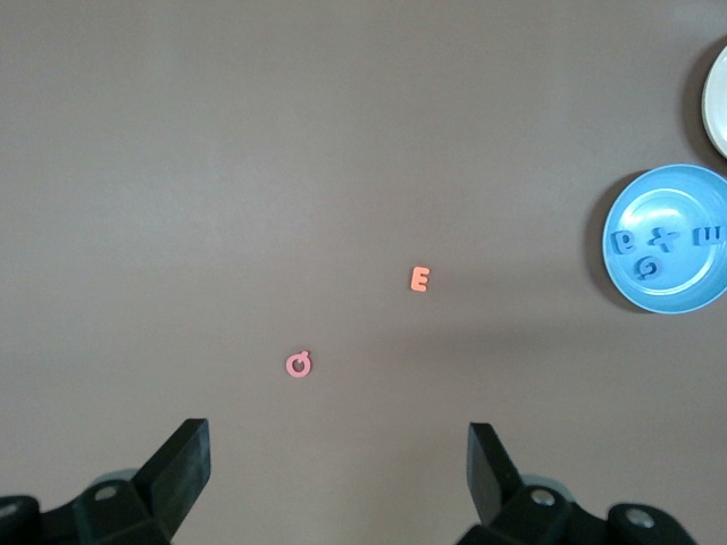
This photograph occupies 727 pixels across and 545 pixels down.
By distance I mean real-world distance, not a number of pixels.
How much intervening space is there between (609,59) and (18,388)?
3.006ft

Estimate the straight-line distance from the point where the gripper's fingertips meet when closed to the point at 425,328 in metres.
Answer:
0.451

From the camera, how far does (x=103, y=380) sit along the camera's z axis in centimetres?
60.1

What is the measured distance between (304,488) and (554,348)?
15.94 inches

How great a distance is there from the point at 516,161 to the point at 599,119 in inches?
4.95

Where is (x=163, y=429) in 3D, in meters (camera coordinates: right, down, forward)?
(-0.284, 0.212, 0.609)

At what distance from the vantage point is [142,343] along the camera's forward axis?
0.598 meters

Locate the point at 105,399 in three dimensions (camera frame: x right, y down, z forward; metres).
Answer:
(-0.362, 0.168, 0.603)

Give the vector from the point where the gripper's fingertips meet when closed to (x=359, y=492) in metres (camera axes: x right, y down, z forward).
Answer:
(0.000, 0.244, 0.460)

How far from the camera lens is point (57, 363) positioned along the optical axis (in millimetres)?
597

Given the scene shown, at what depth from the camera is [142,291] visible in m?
0.592

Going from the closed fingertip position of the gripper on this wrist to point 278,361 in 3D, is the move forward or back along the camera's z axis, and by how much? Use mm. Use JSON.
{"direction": "forward", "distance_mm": 441}

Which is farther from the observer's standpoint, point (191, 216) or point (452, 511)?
point (452, 511)

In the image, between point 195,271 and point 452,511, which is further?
point 452,511

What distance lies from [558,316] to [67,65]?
2.403ft

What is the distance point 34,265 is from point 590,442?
0.808 m

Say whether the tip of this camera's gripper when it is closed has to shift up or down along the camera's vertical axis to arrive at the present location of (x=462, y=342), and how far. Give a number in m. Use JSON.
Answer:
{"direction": "down", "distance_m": 0.028}

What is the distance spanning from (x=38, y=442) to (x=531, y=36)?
2.849ft

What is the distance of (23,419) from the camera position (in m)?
0.603

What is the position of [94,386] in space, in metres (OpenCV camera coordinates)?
(-0.375, 0.151, 0.601)

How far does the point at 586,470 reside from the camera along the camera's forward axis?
0.630 m

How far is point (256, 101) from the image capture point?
0.575 m

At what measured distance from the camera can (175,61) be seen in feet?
1.863

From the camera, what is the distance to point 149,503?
112 mm
